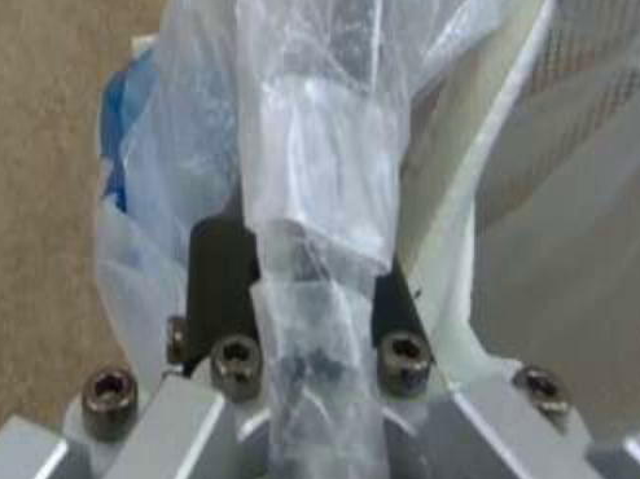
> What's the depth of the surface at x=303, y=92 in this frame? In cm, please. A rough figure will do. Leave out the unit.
11
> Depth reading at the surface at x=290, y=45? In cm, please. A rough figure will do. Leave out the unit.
11
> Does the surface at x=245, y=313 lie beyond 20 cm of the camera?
no
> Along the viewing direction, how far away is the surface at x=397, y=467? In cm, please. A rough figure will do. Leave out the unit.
10
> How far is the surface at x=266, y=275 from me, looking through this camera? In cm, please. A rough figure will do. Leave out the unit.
11
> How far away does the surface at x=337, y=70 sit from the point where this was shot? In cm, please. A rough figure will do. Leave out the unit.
11
